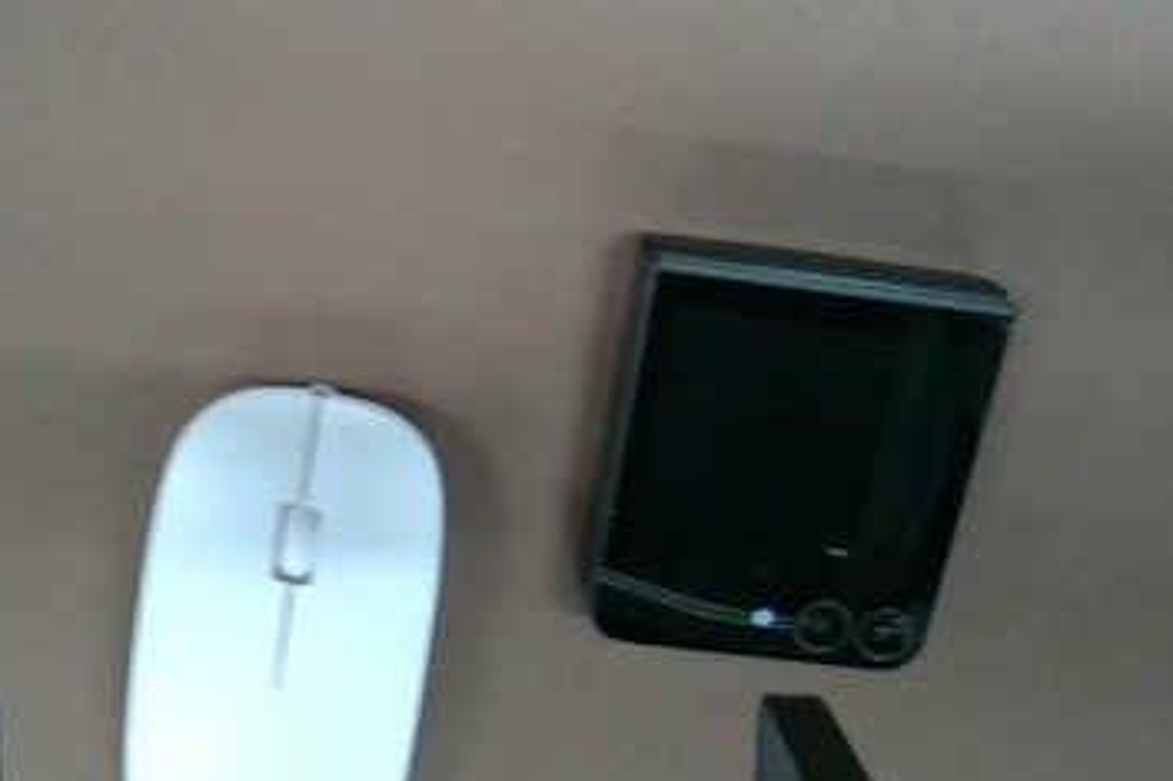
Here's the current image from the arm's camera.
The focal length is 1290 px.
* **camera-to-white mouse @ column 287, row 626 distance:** 0.247 meters
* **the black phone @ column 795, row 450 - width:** 0.072 meters
